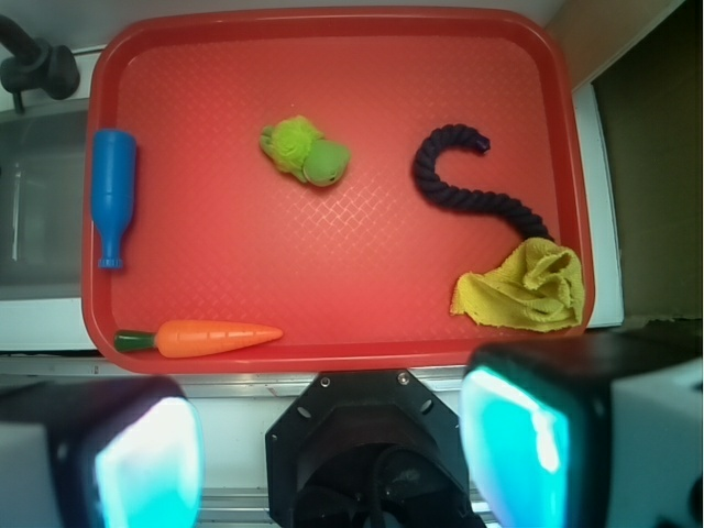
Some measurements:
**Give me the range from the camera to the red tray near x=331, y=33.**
31.5 cm.

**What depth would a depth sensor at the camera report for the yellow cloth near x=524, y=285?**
28.2 cm.

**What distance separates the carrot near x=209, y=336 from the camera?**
27.6 cm.

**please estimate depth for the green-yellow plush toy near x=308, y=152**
29.1 cm.

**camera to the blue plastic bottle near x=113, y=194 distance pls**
28.1 cm.

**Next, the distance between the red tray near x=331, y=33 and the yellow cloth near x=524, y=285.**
27.2 cm.

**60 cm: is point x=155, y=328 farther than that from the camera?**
No.

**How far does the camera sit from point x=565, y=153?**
29.8 cm.

